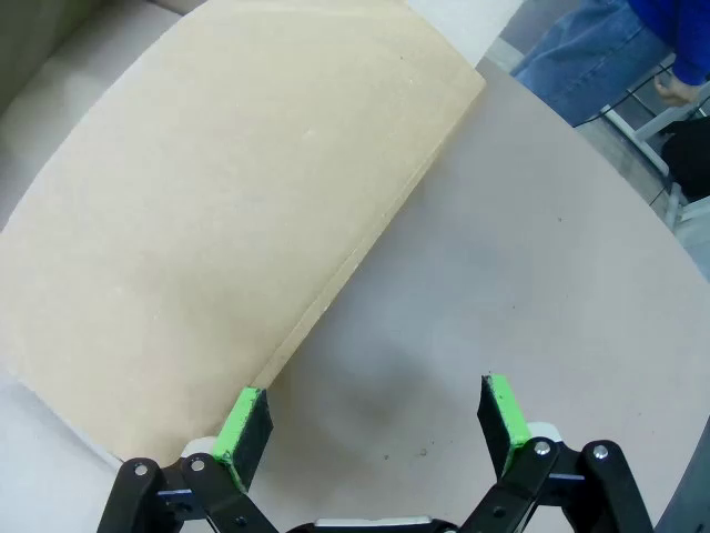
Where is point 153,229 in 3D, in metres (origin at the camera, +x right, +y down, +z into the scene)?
(-0.072, -0.017, 0.129)

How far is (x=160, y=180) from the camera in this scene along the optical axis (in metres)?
0.129

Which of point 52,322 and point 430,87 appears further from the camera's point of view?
point 430,87

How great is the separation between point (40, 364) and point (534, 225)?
31.8 cm

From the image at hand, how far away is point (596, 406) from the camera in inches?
10.79

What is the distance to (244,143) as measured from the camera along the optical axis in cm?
13.9

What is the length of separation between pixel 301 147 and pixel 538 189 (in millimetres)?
224

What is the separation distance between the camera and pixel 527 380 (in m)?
0.269

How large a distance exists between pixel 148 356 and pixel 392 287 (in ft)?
0.557

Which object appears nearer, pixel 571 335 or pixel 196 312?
pixel 196 312

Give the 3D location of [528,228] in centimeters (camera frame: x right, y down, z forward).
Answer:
(13.2, -3.8, 28.7)

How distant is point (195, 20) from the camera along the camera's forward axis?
12.9 cm

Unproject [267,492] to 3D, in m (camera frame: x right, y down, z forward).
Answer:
(-0.058, 0.142, 0.235)

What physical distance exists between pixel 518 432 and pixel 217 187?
0.128 m

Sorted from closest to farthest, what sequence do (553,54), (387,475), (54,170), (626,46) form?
1. (54,170)
2. (387,475)
3. (626,46)
4. (553,54)

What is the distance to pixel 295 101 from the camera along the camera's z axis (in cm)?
14.4

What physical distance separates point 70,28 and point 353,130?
0.329 meters

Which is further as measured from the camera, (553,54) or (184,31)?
(553,54)

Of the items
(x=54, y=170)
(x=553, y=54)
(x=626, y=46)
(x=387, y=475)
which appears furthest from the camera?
(x=553, y=54)

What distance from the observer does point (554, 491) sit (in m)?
0.088

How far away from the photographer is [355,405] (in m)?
0.251

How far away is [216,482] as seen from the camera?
0.085 metres

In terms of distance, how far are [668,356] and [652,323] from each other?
4.1 centimetres
